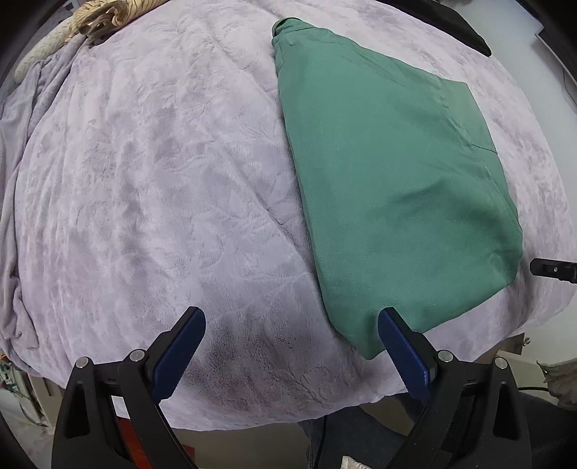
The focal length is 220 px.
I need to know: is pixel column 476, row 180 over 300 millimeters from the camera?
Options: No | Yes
No
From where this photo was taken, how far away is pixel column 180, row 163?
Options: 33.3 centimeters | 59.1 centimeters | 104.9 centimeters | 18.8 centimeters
18.8 centimeters
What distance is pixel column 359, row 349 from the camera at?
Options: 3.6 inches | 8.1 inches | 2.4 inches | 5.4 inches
5.4 inches
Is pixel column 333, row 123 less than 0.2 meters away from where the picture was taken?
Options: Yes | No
Yes
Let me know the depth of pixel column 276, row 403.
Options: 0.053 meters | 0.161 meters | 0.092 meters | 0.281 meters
0.161 meters
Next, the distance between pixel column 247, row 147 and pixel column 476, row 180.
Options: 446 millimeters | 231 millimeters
231 millimeters
